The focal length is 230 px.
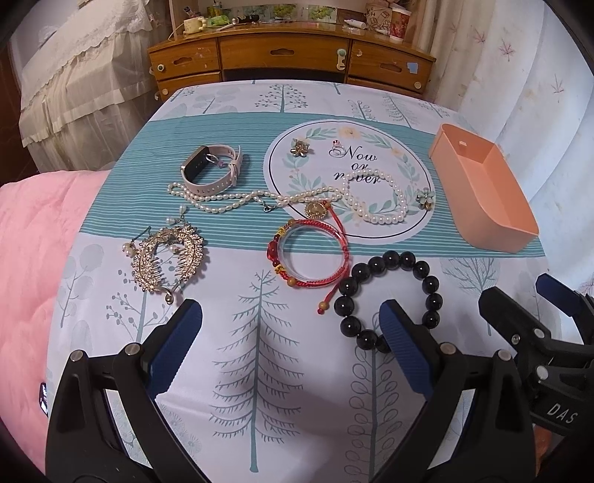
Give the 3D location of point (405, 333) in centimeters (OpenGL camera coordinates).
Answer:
(4.8, -4.1, -8.0)

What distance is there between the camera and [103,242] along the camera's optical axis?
0.619 ft

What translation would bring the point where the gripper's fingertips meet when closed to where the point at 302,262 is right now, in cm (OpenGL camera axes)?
(0.9, 1.1, -5.5)

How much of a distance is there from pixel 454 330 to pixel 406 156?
8.78 inches

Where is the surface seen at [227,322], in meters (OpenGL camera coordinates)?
(-0.048, -0.066, -0.157)

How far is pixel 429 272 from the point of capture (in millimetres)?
180

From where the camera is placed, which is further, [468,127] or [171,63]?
[171,63]

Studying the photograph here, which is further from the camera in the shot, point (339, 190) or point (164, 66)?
point (164, 66)

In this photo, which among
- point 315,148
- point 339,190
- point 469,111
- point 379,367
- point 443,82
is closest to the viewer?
point 379,367

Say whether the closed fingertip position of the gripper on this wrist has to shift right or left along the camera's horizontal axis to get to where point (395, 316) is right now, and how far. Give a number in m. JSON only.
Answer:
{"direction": "right", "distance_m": 0.049}

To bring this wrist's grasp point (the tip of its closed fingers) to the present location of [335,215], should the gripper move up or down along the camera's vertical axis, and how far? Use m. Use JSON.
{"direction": "up", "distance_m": 0.052}

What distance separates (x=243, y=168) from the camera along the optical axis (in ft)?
0.796

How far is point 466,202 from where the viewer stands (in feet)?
0.618

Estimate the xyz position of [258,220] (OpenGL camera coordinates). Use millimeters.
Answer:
(-30, 12, -206)

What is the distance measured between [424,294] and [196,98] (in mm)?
468

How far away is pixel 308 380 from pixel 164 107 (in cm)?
48.2

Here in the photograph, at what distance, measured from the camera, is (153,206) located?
0.701 ft

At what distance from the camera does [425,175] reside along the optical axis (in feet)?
0.817

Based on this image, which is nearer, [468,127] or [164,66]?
[468,127]

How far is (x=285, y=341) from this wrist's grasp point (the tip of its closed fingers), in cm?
4.7

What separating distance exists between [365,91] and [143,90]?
103.2 cm

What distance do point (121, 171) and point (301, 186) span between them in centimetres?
25.4

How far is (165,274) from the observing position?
175mm

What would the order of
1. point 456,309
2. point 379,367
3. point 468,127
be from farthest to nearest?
point 468,127
point 456,309
point 379,367

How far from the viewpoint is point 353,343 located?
5.91 inches

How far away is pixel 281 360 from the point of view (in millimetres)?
143

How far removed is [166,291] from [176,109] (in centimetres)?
34.0
